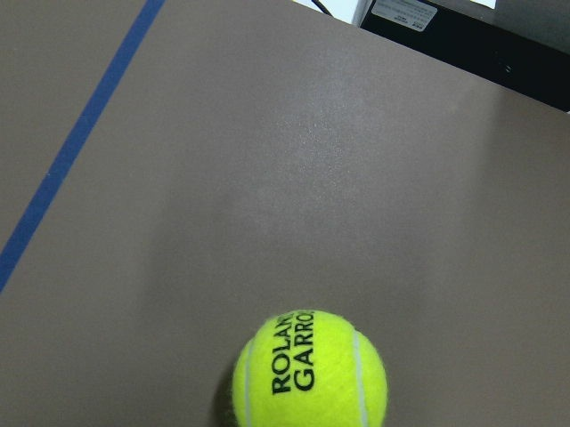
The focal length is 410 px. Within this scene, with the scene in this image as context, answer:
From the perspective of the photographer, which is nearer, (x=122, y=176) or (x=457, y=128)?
(x=122, y=176)

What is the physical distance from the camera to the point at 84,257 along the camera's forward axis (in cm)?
22.0

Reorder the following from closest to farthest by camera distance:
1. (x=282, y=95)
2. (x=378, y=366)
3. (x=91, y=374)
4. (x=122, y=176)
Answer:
(x=378, y=366) < (x=91, y=374) < (x=122, y=176) < (x=282, y=95)

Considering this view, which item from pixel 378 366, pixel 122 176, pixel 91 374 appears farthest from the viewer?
pixel 122 176

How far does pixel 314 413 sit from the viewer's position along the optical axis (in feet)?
0.52

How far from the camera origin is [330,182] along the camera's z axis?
0.820 ft

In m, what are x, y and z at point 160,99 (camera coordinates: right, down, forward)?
(-0.075, -0.068, 0.247)

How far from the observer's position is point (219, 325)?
8.71 inches

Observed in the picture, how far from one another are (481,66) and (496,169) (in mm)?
152

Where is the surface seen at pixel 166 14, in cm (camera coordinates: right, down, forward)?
(-7.6, -12.5, 26.0)

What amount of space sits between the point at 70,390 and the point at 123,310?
0.04m

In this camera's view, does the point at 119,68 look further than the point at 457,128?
No

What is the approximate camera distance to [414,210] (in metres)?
0.25

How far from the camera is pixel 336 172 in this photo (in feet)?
0.83

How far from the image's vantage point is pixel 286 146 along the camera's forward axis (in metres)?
0.25

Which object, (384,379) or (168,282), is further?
(168,282)

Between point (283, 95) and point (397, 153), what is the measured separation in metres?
0.08

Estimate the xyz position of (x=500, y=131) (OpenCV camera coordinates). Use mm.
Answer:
(145, -54, 276)

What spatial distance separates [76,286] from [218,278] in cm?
7.4

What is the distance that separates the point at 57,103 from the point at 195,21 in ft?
0.32

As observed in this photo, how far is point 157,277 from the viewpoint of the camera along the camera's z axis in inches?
8.76

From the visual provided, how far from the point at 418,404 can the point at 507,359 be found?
61 millimetres

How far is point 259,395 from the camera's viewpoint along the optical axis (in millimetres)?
165
